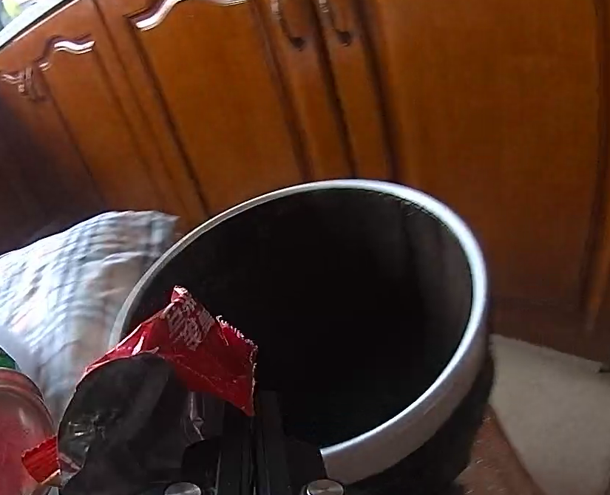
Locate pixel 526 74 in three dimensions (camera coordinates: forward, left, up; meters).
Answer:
(0.459, -0.262, 0.203)

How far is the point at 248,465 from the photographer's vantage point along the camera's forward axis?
3.47 inches

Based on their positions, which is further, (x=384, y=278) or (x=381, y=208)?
(x=384, y=278)

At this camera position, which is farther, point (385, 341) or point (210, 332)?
point (385, 341)

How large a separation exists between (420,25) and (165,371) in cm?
52.7

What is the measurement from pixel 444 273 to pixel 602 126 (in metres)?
0.35

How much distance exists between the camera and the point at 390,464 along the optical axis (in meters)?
0.17

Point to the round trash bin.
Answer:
[448, 360]

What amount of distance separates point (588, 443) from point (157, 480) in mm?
726

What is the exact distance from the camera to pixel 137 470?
9.0cm

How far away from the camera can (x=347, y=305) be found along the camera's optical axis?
1.119 ft

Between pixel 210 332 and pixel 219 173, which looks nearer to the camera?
pixel 210 332

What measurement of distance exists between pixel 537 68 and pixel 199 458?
0.53 metres

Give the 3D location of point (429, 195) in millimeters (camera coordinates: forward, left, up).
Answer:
(650, -184, 77)

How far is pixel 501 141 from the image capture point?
1.747 ft

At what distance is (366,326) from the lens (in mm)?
342

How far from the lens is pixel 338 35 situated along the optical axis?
21.84 inches

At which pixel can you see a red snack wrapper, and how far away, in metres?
[182, 365], 0.101 metres

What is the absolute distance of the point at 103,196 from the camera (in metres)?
1.21
